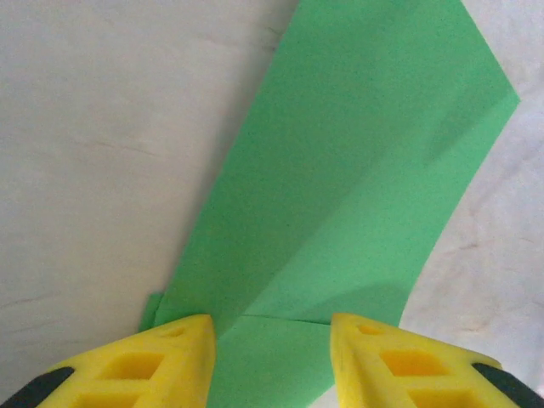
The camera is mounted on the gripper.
Q: Find the depth of pixel (332, 235). Reply in plain English.
A: 108 millimetres from the camera.
Q: Find the depth of pixel (112, 70). Reply in plain English.
A: 69 millimetres from the camera.
Q: Find the depth of pixel (180, 43). Reply in plain English.
A: 74 millimetres from the camera.
Q: Find the depth of pixel (450, 337). Reply in plain English.
A: 160 millimetres from the camera.
